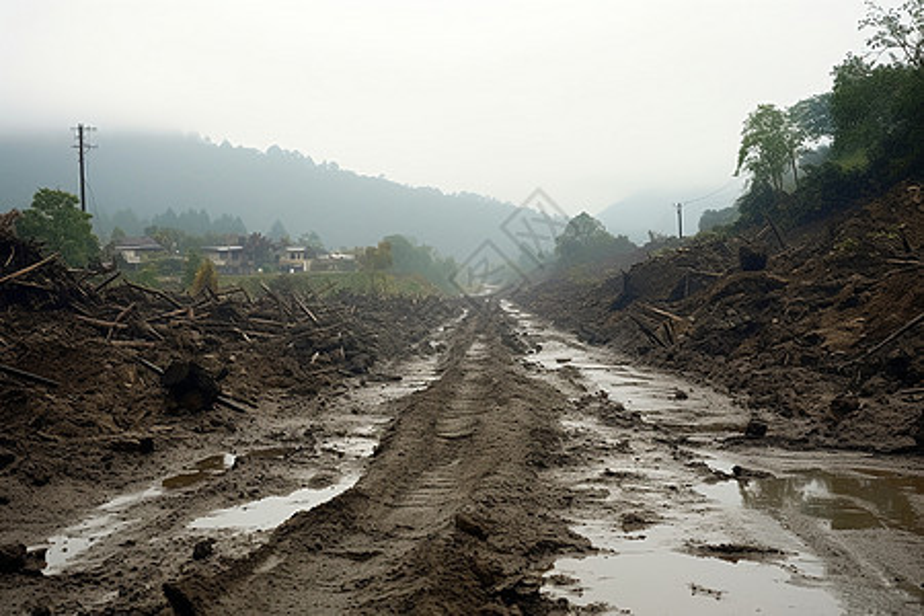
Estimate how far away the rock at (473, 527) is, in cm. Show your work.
Opposite edges: (453, 517), (489, 532)
Actual size ≈ 31.3 cm
Apparent size = √((489 − 453)² + (532 − 517)²) = 39 px
Focal length ≈ 740 px
Distance = focal length × actual size / apparent size = 740 × 31.3 / 39 = 593.9 cm
